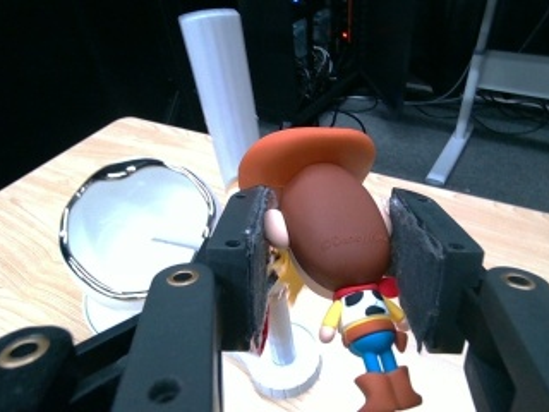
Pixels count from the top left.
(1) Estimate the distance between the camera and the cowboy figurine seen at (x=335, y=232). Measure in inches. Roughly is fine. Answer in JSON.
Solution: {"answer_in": 4}
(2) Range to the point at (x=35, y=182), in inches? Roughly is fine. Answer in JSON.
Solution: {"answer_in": 22}
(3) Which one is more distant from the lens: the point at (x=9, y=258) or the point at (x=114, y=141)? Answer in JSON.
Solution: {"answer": "point at (x=114, y=141)"}
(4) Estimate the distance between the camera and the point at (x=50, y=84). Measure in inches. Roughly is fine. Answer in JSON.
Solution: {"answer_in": 46}
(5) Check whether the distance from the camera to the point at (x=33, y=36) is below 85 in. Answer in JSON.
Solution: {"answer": true}
